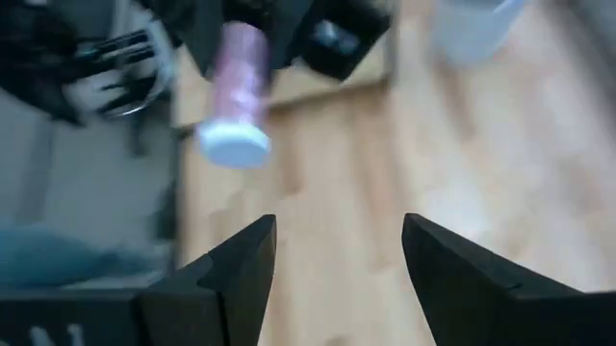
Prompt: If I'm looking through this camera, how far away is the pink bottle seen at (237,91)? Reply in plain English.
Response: The depth at the pink bottle seen at (237,91) is 12.9 cm.

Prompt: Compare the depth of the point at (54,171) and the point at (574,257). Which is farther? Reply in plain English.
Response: Ranking the point at (54,171) and the point at (574,257) by depth, the farther comes out as the point at (54,171).

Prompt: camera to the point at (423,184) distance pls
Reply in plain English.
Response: The distance between the lens and the point at (423,184) is 48.3 cm.

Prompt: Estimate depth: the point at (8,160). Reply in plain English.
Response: The range from the camera to the point at (8,160) is 197.1 cm.

